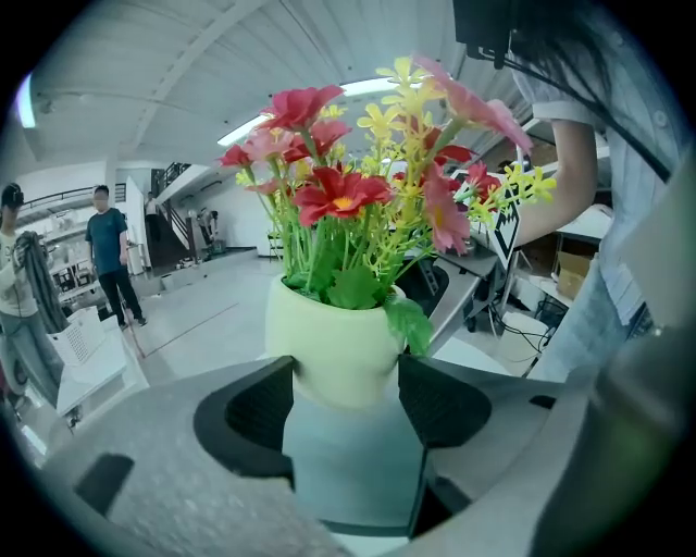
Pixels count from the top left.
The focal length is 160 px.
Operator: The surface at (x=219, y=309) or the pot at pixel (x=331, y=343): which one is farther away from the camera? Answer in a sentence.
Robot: When the surface at (x=219, y=309) and the pot at pixel (x=331, y=343) are compared by camera distance, the farther is the surface at (x=219, y=309).
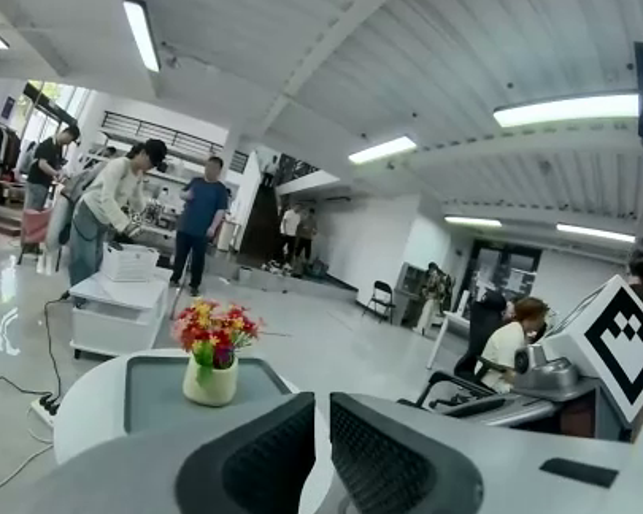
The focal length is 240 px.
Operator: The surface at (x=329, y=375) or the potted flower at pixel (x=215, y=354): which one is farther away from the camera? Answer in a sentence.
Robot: When the surface at (x=329, y=375) and the potted flower at pixel (x=215, y=354) are compared by camera distance, the farther is the surface at (x=329, y=375).
